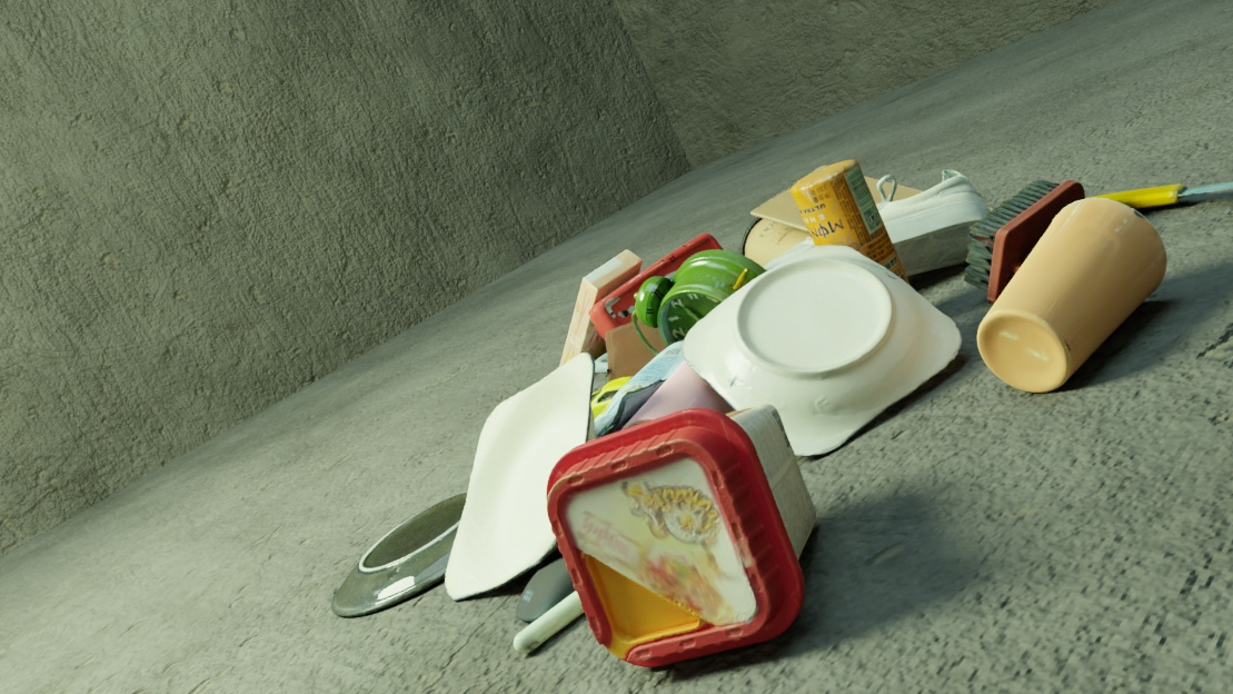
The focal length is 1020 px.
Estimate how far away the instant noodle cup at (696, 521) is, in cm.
53.2
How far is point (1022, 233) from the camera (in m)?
0.780
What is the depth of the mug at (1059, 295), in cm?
62.9
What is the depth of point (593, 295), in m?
1.187
